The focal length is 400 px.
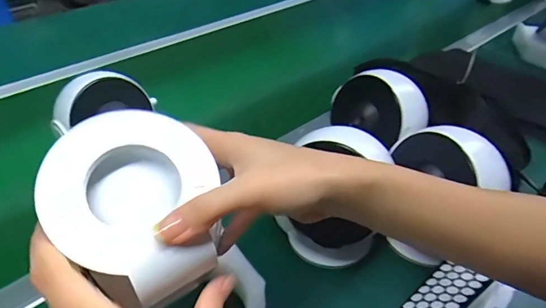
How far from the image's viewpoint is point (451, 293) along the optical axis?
321mm

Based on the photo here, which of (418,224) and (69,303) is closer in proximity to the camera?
(69,303)

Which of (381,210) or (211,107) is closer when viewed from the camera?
(381,210)

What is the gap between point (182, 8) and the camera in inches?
67.21

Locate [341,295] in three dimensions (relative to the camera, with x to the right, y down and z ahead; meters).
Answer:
(0.065, 0.133, 0.378)

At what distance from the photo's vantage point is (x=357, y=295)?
37.2 cm

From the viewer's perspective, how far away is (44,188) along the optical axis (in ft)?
0.627

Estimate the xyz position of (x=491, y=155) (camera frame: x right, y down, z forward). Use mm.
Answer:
(197, 1, 362)

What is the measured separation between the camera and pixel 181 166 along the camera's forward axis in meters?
0.216

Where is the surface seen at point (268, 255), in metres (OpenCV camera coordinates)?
(-0.005, 0.101, 0.401)

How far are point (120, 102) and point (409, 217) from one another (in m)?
0.358

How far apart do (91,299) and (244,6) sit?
178.5cm

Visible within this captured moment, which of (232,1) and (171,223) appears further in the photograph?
(232,1)

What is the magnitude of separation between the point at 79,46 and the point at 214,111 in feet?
1.917

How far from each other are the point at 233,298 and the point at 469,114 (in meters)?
0.352

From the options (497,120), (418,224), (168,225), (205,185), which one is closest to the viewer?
(168,225)

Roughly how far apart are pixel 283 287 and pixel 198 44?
52.33 inches

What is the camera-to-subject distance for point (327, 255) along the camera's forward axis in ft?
1.274

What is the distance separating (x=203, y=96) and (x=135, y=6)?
0.446 m

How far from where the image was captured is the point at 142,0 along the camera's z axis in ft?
5.432

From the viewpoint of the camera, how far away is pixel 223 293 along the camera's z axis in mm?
215

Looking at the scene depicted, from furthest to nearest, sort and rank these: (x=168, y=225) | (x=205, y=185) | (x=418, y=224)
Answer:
(x=418, y=224)
(x=205, y=185)
(x=168, y=225)

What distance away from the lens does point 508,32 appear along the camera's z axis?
2.430ft
